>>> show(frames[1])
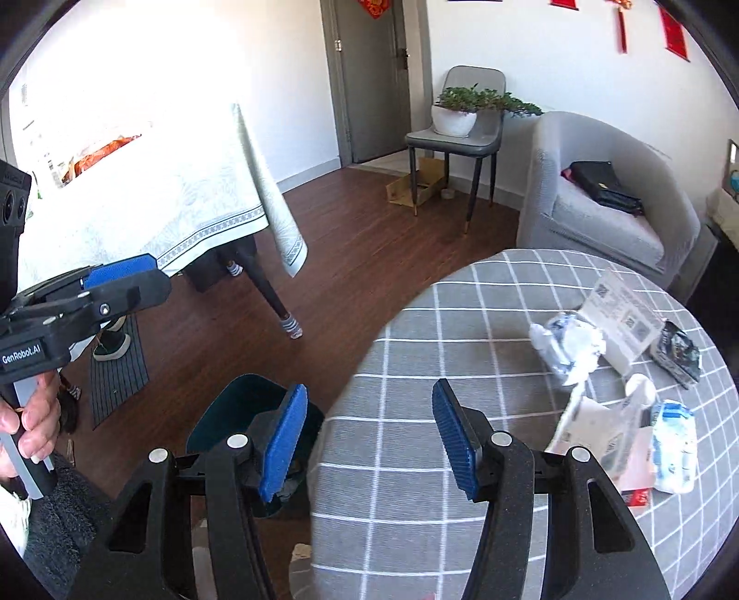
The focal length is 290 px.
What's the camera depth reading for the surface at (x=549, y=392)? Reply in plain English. Along the camera's viewing axis, the surface at (x=549, y=392) is 16.7 cm out.
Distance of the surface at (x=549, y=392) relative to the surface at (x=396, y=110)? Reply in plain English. The surface at (x=549, y=392) lies at a distance from the surface at (x=396, y=110) of about 278.8 cm.
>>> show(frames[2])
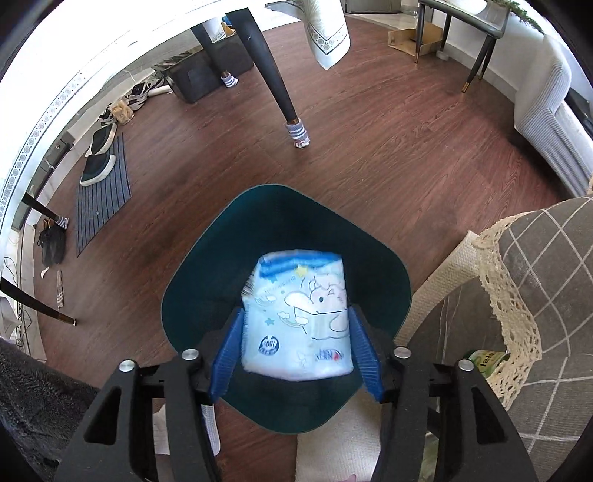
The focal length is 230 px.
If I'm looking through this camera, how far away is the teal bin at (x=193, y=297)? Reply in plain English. The range from the camera to the teal bin at (x=193, y=297) is 27.0 cm.
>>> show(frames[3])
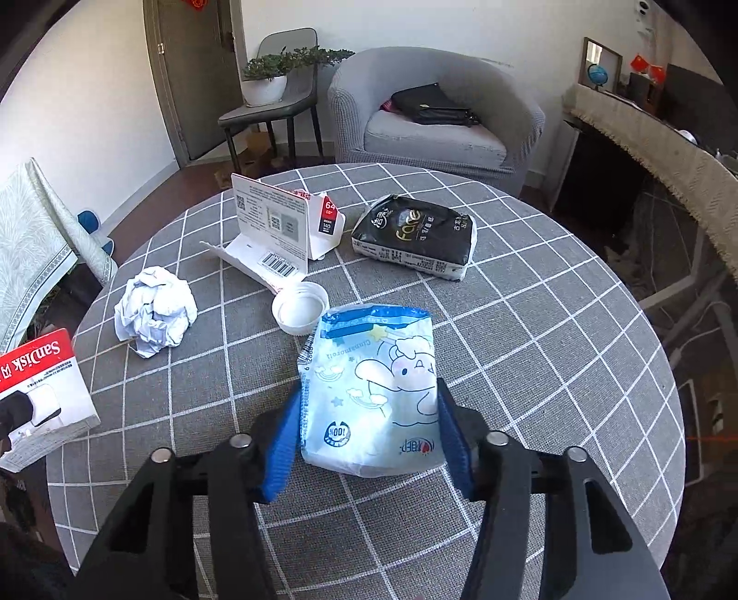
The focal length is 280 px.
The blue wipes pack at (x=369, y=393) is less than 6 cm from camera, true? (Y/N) N
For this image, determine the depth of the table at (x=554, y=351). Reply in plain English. From the lens, the table at (x=554, y=351) is about 13.6 cm away.
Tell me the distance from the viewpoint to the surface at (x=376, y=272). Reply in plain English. The depth of the surface at (x=376, y=272) is 17.4 cm.
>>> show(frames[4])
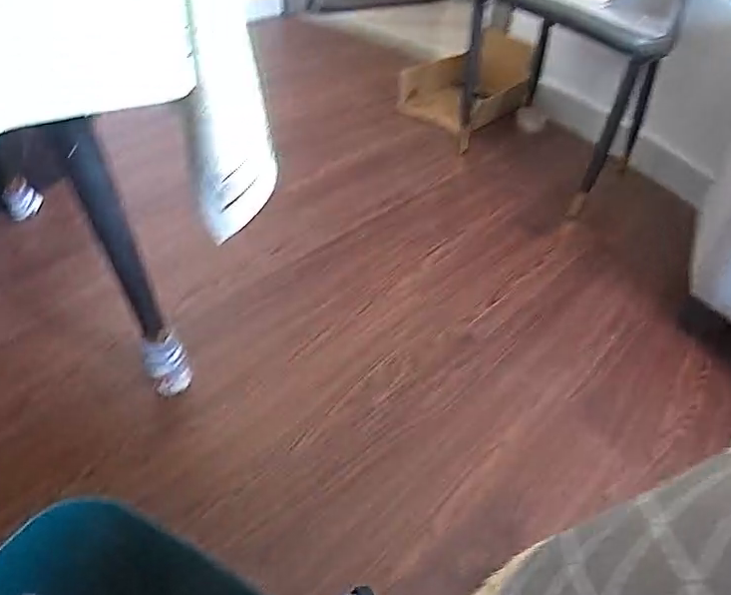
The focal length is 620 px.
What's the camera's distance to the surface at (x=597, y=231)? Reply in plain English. Judging by eye, the surface at (x=597, y=231) is 125.8 cm from the camera.
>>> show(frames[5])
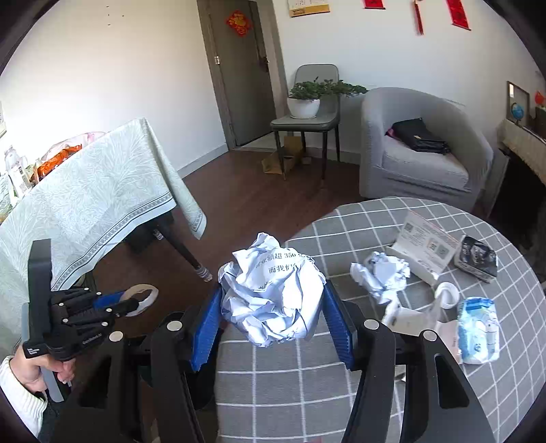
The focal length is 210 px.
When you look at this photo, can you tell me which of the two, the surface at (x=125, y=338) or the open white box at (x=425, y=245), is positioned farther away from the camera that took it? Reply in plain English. Of the surface at (x=125, y=338) and the open white box at (x=425, y=245), the more distant from the viewpoint is the open white box at (x=425, y=245).
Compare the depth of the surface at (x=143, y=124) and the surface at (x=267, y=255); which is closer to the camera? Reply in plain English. Of the surface at (x=143, y=124) and the surface at (x=267, y=255), the camera is closer to the surface at (x=267, y=255).
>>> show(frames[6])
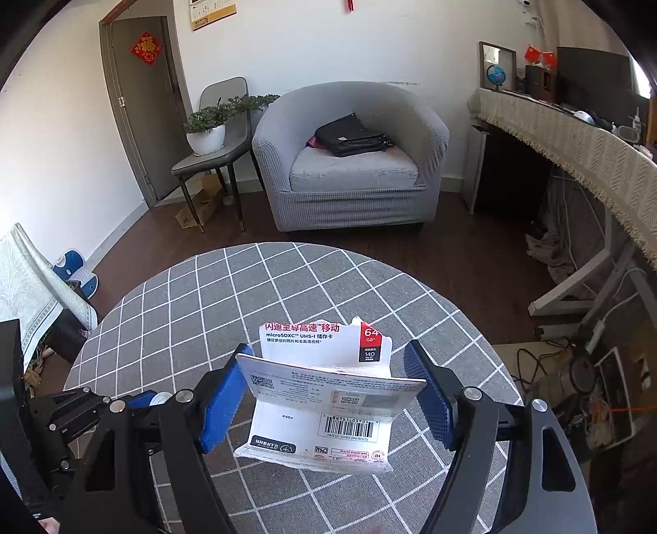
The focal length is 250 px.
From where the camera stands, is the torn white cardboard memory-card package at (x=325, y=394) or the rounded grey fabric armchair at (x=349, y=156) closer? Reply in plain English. For the torn white cardboard memory-card package at (x=325, y=394) versus the rounded grey fabric armchair at (x=349, y=156), closer to the camera is the torn white cardboard memory-card package.
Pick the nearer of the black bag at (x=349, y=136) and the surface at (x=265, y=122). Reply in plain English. When the black bag at (x=349, y=136) and the surface at (x=265, y=122) are compared by distance to the camera, the closer is the surface at (x=265, y=122).
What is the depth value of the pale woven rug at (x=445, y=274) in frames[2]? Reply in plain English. The pale woven rug at (x=445, y=274) in frames[2] has a depth from the camera of 44.1 cm.
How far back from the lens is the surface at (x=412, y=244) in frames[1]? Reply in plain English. The distance from the camera to the surface at (x=412, y=244) in frames[1] is 123.6 cm.
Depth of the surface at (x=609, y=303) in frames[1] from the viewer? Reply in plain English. Looking through the camera, the surface at (x=609, y=303) in frames[1] is about 17.8 cm away.
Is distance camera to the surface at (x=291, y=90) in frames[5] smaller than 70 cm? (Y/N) N
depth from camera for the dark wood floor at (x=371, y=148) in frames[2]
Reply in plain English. The depth of the dark wood floor at (x=371, y=148) in frames[2] is 59.1 cm.
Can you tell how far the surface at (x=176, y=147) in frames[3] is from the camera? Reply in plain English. Judging by eye, the surface at (x=176, y=147) in frames[3] is 158.5 cm from the camera.
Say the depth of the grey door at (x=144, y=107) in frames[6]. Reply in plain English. The picture puts the grey door at (x=144, y=107) in frames[6] at a depth of 144.0 cm.
